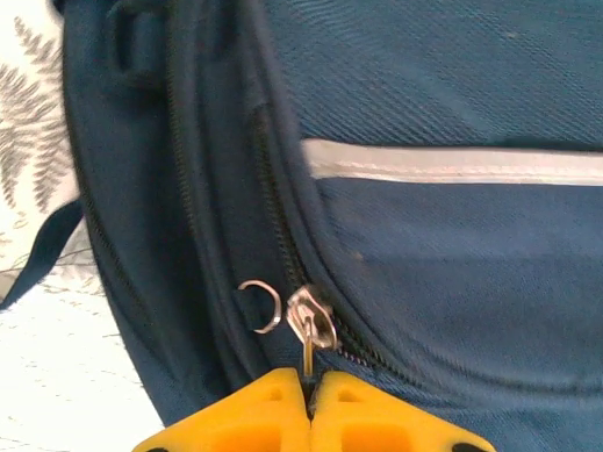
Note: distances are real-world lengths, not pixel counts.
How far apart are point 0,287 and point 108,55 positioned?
10.6cm

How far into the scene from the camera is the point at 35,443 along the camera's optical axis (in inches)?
7.05

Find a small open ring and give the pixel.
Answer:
[260, 305]

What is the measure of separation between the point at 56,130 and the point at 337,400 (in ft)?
0.608

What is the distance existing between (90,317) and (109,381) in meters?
0.028

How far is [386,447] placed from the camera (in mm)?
72

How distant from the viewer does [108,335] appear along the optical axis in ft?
0.634

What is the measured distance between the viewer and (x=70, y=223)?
7.74 inches

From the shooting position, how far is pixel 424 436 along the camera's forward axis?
66 millimetres

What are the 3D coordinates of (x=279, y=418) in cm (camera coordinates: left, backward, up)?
(0.3, -7.1, -3.0)

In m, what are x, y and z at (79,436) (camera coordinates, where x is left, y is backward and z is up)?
(0.091, -0.184, -0.086)

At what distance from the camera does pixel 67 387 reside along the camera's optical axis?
0.186 m

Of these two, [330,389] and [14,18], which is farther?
[14,18]

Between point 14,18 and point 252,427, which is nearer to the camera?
point 252,427

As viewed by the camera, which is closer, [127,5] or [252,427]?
[252,427]

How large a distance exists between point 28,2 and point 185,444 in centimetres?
22.7

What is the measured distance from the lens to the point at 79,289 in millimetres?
194

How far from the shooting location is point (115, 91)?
0.182 meters
